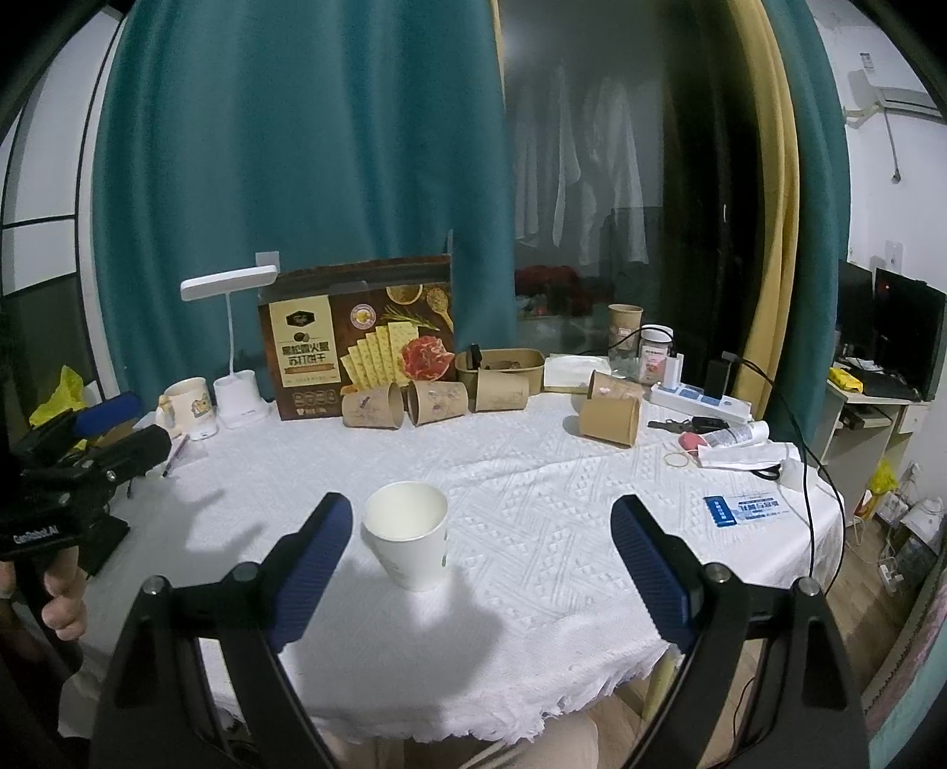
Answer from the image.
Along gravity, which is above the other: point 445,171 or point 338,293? It's point 445,171.
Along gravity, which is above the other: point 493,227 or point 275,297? Point 493,227 is higher.
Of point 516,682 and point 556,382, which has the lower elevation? It's point 516,682.
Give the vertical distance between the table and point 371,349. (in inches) It's 4.6 in up.
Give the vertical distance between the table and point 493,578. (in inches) It's 0.0 in up.
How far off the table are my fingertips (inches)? I'd estimate 7.8 in.
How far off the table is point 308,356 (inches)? Its height is 4.6 in.
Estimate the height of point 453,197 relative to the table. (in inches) Its height is 14.4 in.
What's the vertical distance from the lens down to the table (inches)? It's 11.2 in up.
